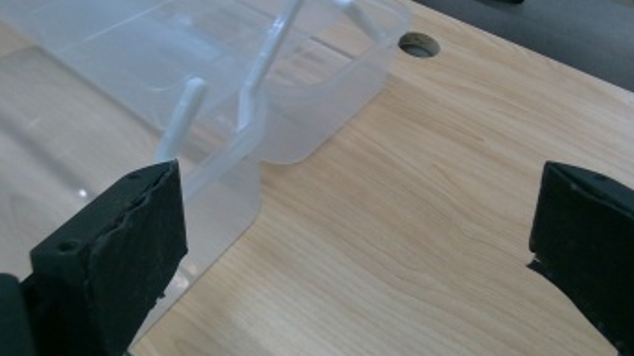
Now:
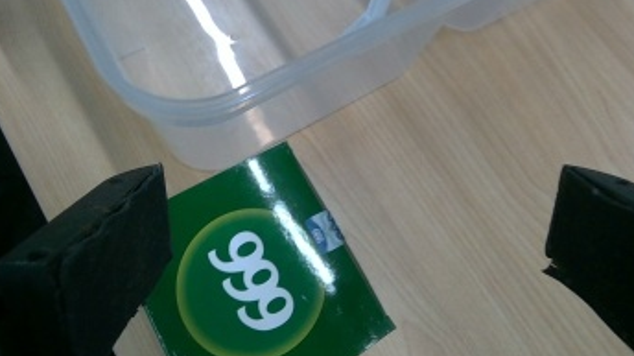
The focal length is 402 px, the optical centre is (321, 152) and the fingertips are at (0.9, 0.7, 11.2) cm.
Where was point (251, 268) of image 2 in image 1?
out of view
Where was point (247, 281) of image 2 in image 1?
out of view
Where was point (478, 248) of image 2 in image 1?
[378, 354]
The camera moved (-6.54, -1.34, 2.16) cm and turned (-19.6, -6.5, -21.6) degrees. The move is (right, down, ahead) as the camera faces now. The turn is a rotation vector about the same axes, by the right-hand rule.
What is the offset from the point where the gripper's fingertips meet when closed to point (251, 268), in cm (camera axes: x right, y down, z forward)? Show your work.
Match in image 1: out of view, so can't triangulate
Depth ≈ 14.9 cm
Right of the camera = (x - centre x) × depth / focal length = (251 - 321) × 14.9 / 402 = -2.6 cm
Down from the camera = (y - centre y) × depth / focal length = (268 - 152) × 14.9 / 402 = 4.3 cm
Offset = (right, down, depth) - fingertips = (-2.6, 4.3, 14.9) - (0.9, 0.7, 11.2) = (-3.5, 3.6, 3.7) cm
Between the fingers? no
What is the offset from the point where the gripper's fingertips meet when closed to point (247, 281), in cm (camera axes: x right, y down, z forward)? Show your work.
Match in image 1: out of view, so can't triangulate
Depth ≈ 14.8 cm
Right of the camera = (x - centre x) × depth / focal length = (247 - 321) × 14.8 / 402 = -2.7 cm
Down from the camera = (y - centre y) × depth / focal length = (281 - 152) × 14.8 / 402 = 4.7 cm
Offset = (right, down, depth) - fingertips = (-2.7, 4.7, 14.8) - (0.9, 0.7, 11.2) = (-3.6, 4.0, 3.6) cm
Between the fingers? no
